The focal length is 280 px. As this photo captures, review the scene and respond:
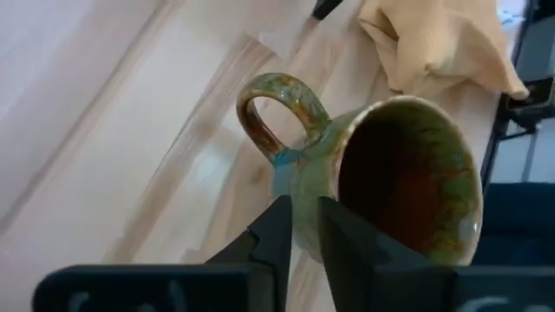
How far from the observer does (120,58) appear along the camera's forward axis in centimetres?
20.6

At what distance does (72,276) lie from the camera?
0.116ft

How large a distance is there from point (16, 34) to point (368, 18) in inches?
11.71

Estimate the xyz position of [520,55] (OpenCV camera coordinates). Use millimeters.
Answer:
(373, -161, 431)

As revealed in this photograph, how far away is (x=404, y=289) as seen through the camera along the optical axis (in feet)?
0.149

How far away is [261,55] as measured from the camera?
0.845 ft

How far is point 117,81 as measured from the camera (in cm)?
20.5

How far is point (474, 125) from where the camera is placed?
1.226 feet

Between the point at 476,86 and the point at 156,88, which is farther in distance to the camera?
the point at 476,86

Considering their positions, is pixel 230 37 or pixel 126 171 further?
pixel 230 37

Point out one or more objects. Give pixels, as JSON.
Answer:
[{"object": "handle", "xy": [282, 160]}]

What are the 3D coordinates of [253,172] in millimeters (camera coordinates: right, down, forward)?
(-23, 11, 244)

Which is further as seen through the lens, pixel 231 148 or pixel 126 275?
pixel 231 148

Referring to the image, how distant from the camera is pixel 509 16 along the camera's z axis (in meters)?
0.418

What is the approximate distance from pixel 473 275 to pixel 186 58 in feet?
0.781

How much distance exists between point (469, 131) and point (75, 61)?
0.431m

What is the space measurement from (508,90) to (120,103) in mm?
423

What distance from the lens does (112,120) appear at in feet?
0.662
